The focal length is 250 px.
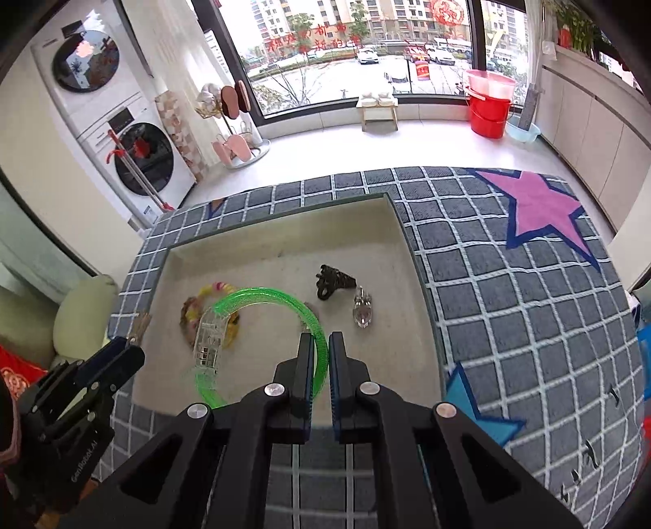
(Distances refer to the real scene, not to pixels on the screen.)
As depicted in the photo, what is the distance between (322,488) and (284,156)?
1704mm

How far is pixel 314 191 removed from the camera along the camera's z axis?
32.8cm

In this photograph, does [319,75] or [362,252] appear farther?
[319,75]

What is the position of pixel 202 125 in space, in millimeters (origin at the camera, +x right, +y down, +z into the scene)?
(-829, -1092, 1408)

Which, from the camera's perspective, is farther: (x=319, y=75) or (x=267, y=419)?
(x=319, y=75)

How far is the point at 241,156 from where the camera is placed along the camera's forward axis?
1.536m

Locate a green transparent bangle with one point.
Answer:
(252, 295)

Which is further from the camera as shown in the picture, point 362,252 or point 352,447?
point 362,252

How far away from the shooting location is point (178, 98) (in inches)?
45.83

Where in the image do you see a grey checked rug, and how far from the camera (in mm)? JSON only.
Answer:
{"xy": [508, 285], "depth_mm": 191}

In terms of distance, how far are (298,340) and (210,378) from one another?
10.6cm

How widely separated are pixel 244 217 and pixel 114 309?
272mm

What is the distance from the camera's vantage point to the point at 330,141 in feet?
4.923

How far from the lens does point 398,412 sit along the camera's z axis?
2.53 inches

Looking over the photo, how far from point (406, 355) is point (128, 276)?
1.428ft

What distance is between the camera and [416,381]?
174 millimetres

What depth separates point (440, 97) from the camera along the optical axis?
1.273 metres

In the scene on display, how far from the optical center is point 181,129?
132.1 cm

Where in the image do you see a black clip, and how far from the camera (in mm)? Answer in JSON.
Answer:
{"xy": [333, 280], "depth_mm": 217}

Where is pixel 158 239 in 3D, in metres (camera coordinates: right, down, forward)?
(-0.283, -0.068, 0.375)
